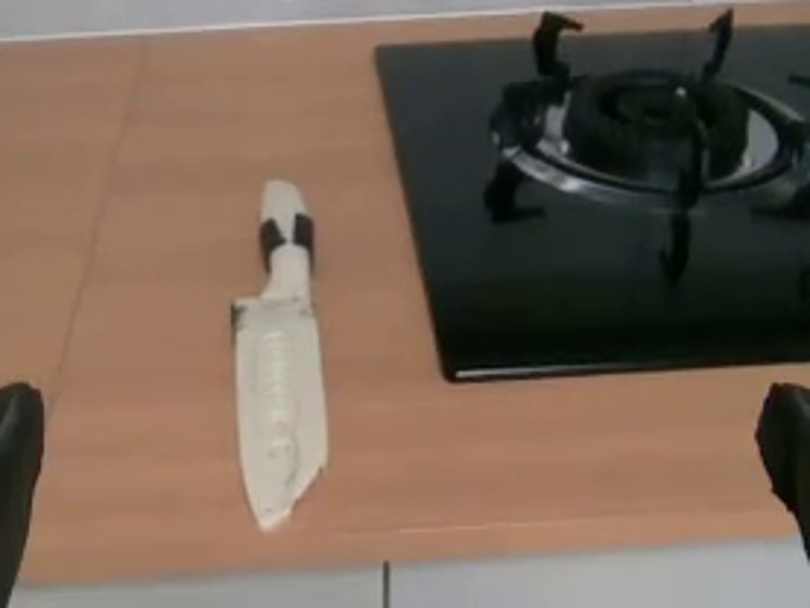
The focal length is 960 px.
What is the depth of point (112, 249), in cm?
48.8
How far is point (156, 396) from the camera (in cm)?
40.6
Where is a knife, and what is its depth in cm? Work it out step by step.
Position in the image: (282, 349)
Edge pixels: (236, 357), (320, 352)
Size in the image = √((320 - 236)² + (357 - 352)²) = 84 px
Actual size ≈ 3.7 cm
Depth = focal length · actual size / size in the image = 960 · 3.7 / 84 = 42.3 cm
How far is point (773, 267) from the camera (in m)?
0.472
